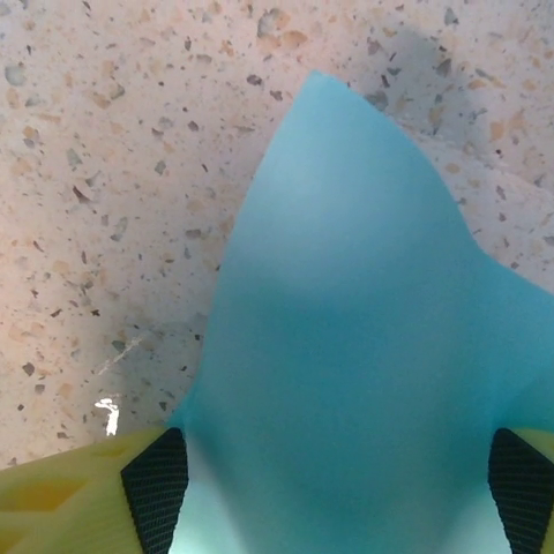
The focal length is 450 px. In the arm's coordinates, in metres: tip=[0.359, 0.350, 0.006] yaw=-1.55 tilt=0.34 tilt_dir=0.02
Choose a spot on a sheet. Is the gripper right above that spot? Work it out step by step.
Sheet: pixel (365, 313)
Spot straight below the gripper: (338, 449)
Error right in the image ≈ 0.006 m
Error up in the image ≈ 0.028 m
Image right, in the arm's axes = (cos(yaw), sin(yaw)) = (cos(-1.55), sin(-1.55)) = (0.021, -1.000)
Image up, in the arm's axes = (-sin(yaw), cos(yaw)) = (1.000, 0.021)
Move = error right × image right + error up × image up = 0.006 × (0.021, -1.000) + 0.028 × (1.000, 0.021) = (0.028, -0.005) m
Goal = tip + move = (0.359, 0.350) + (0.028, -0.005) = (0.387, 0.345) m
Distance to move = √(0.028² + (-0.005)²) = 0.028 m
Lined up (within 0.02 m)? 0.028 ≥ 0.02, so no
